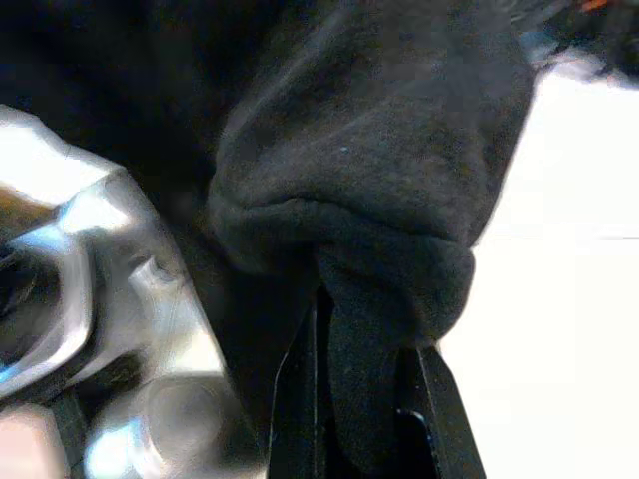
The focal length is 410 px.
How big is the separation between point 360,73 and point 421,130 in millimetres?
18

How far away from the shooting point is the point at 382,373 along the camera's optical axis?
6.4 centimetres

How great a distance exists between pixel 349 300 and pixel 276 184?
2.4cm

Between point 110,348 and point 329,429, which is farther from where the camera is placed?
point 110,348

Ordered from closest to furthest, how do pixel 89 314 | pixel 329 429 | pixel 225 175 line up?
pixel 329 429 < pixel 225 175 < pixel 89 314

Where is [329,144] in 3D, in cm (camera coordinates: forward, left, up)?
(6.9, -0.2, 1.5)

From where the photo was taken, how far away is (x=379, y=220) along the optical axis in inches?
2.38

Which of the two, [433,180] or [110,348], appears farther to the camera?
[110,348]

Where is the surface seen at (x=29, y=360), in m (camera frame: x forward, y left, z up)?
(0.251, 0.181, -0.080)

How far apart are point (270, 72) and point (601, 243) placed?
0.955m

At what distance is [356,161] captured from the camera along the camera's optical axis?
0.064 metres

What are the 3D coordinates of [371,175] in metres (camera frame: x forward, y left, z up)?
(0.062, -0.008, 0.009)

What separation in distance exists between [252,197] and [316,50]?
0.031 m

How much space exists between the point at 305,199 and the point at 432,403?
0.039 metres

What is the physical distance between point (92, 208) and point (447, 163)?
325 millimetres

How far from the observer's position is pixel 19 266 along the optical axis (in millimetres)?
252

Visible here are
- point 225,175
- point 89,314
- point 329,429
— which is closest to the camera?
point 329,429

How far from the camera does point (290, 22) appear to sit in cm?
8.6

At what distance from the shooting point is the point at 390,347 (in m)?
0.064

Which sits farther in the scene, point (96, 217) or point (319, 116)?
point (96, 217)

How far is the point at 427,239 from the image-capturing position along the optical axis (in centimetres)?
5.9

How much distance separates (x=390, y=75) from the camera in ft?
0.246

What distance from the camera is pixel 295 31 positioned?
0.085m
